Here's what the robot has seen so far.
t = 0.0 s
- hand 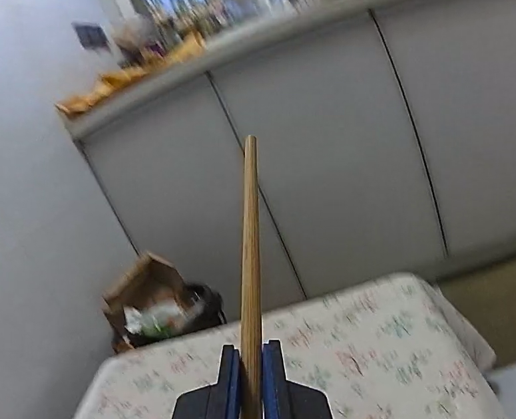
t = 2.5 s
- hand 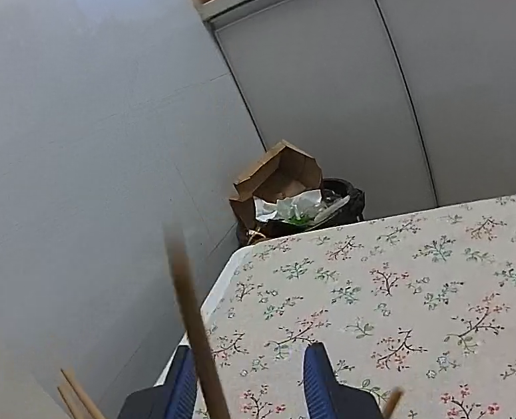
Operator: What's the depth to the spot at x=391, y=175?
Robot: 994 mm
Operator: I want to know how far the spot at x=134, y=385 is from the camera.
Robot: 574 mm
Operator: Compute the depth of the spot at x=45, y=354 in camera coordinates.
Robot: 463 mm
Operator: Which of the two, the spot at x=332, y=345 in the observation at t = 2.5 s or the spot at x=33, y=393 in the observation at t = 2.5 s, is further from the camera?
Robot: the spot at x=332, y=345 in the observation at t = 2.5 s
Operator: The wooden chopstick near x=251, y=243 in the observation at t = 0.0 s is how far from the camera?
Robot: 147 mm
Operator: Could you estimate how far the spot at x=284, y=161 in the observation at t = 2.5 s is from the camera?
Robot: 935 mm
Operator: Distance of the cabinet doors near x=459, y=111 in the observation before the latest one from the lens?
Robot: 876 mm
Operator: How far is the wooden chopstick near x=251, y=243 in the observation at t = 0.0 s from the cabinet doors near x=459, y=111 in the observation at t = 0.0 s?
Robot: 910 mm
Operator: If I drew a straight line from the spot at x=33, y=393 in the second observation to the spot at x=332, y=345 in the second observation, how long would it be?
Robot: 311 mm
